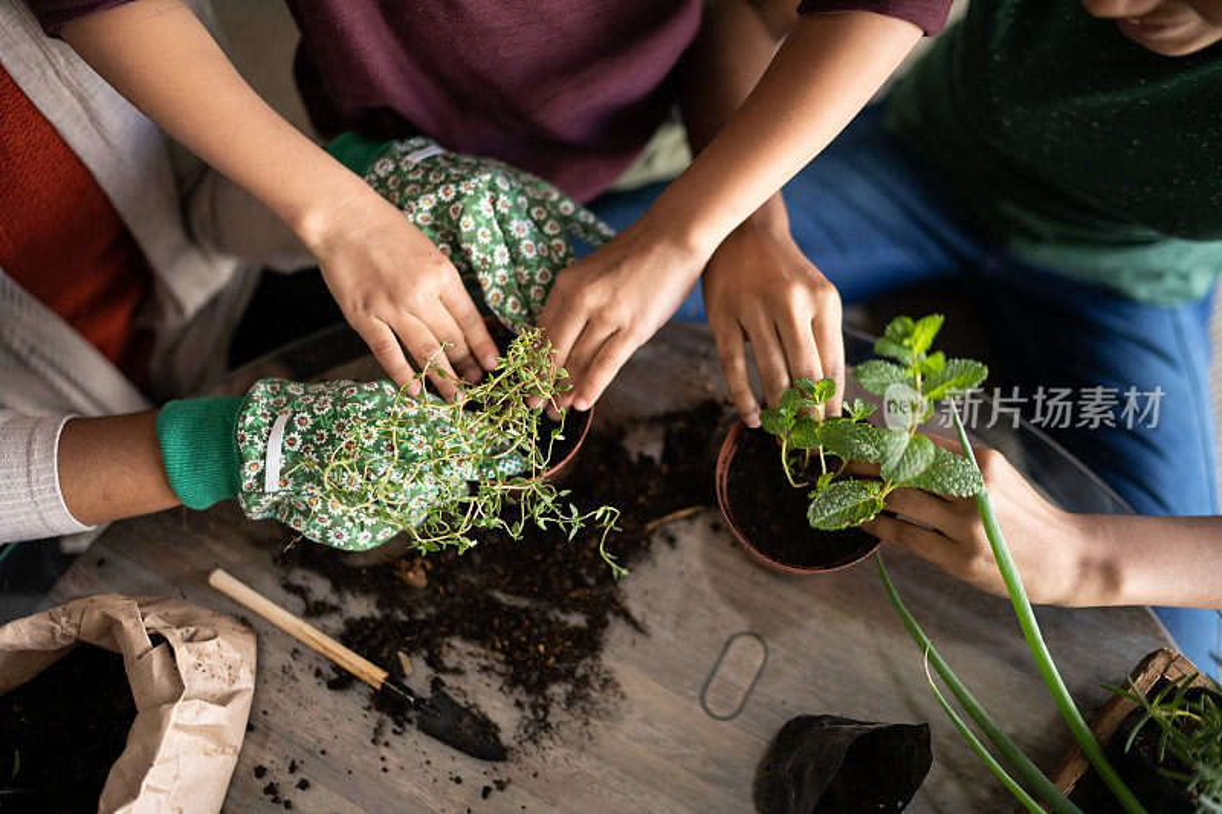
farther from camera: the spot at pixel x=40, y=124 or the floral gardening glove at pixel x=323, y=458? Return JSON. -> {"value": "spot at pixel x=40, y=124"}
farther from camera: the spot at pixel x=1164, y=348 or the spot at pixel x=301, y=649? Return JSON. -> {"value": "spot at pixel x=1164, y=348"}
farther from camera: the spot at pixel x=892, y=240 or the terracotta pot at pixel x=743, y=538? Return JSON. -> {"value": "spot at pixel x=892, y=240"}
